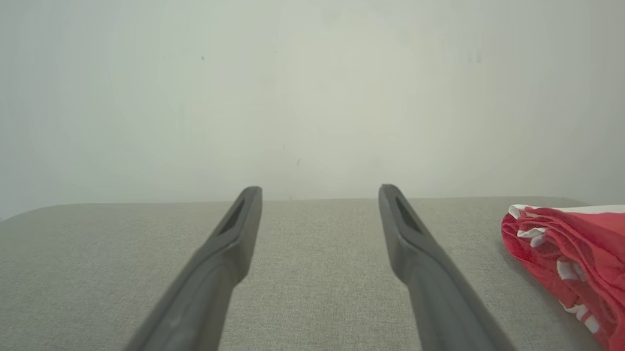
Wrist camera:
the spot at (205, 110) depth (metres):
0.670
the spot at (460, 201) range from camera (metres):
0.455
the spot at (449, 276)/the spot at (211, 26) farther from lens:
spot at (211, 26)
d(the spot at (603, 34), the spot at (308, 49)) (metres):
0.531
